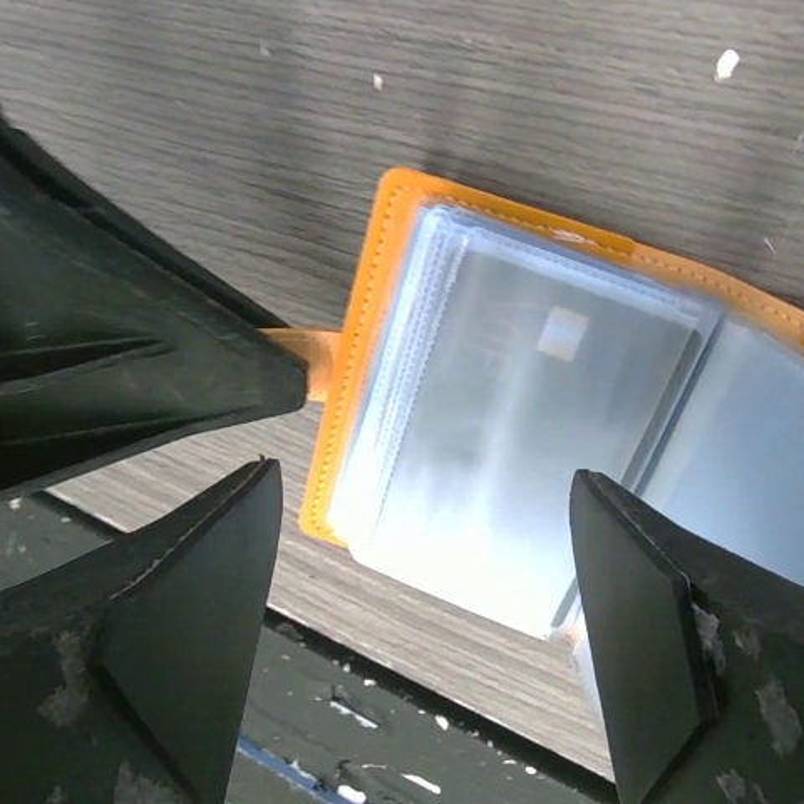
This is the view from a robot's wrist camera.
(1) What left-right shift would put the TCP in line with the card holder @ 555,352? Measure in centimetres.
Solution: 3.0 centimetres right.
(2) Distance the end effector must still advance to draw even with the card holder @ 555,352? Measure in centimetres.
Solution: ~2.9 centimetres.
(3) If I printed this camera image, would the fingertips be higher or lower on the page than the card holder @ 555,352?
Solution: Lower.
